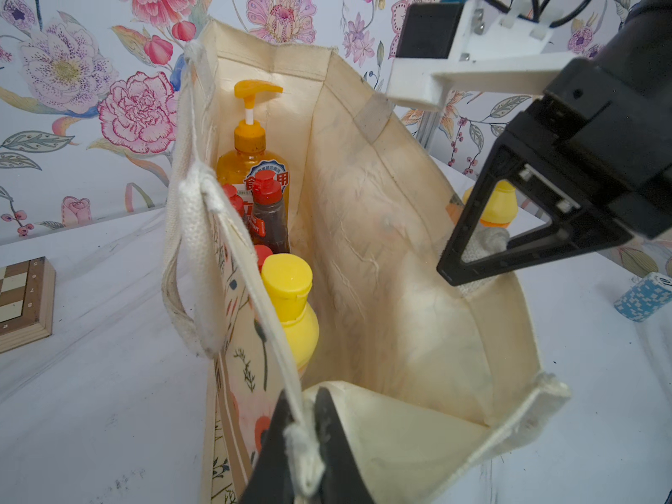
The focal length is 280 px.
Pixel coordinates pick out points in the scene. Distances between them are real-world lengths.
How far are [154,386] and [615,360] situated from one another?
0.62 meters

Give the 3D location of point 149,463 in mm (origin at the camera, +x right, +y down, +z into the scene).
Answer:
(-188, 198, 269)

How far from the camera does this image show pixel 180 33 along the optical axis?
17.20 inches

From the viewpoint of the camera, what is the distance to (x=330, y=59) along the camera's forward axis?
29.5 centimetres

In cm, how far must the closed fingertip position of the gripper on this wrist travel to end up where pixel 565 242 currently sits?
12.9

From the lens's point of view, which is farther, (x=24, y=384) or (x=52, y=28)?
(x=52, y=28)

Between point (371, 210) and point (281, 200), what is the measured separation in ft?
0.31

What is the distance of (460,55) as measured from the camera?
0.485 feet

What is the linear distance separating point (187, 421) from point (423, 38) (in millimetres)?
378

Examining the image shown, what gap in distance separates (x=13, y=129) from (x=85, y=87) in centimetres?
12.1

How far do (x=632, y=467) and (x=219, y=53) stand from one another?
591 millimetres

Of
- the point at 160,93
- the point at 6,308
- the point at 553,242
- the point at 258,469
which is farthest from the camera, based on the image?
the point at 160,93

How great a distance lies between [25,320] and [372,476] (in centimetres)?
44.4

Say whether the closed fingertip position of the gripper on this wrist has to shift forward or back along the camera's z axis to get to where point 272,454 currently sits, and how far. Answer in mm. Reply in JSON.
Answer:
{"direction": "back", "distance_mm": 29}

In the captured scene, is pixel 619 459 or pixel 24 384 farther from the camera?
pixel 619 459

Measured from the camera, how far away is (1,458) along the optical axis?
247 mm

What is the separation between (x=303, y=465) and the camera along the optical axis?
0.07m

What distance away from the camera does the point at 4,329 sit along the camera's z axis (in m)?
0.30

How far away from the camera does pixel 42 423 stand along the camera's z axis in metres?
0.27

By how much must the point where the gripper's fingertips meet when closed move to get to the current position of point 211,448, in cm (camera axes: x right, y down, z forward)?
(-12.1, 14.3, 19.0)

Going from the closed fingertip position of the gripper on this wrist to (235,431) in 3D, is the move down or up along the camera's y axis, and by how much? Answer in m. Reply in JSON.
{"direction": "down", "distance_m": 0.029}

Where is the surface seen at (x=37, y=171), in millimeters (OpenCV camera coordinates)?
(-503, -127, 420)

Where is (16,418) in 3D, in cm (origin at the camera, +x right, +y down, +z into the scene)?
(-34.1, 16.7, 27.0)

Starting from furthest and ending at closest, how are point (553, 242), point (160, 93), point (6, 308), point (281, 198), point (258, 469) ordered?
point (160, 93) → point (6, 308) → point (281, 198) → point (553, 242) → point (258, 469)

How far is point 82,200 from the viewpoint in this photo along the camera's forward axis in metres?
0.48

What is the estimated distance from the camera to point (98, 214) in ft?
1.67

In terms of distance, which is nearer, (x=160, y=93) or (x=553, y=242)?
(x=553, y=242)
